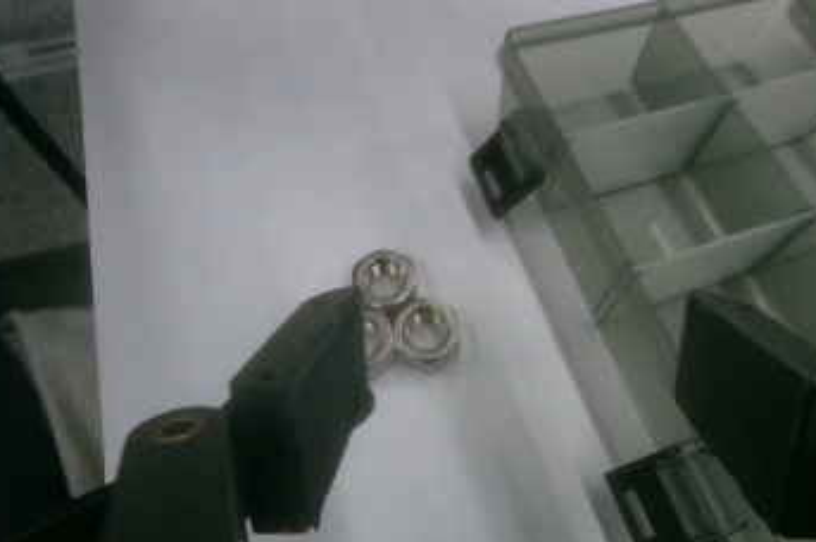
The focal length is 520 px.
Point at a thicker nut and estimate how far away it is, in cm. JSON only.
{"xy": [429, 345], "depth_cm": 17.2}
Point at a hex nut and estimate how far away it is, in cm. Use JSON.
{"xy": [379, 341], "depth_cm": 16.5}
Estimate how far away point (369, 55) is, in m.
0.227
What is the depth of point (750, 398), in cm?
7.8
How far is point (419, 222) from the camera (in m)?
0.193
